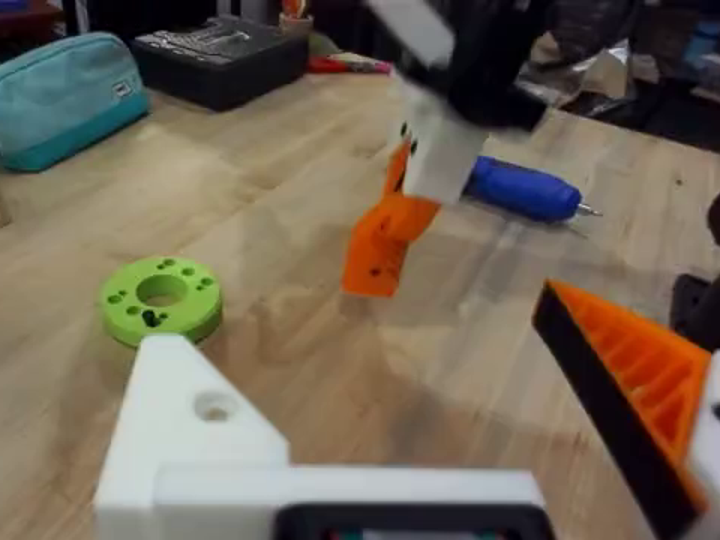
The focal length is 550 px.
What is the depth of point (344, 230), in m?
0.533
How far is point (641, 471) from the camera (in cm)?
12.0
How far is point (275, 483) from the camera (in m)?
0.090
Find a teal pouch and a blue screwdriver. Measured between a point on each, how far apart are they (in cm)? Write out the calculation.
Teal pouch: at (59, 96), depth ≈ 57.8 cm
Blue screwdriver: at (533, 194), depth ≈ 55.8 cm
Difference across the image ≈ 50.3 cm
Depth difference = 57.8 − 55.8 = 2.0 cm
Distance = √(difference across the image² + depth difference²) = √(50.3² + 2.0²) = 50.3 cm
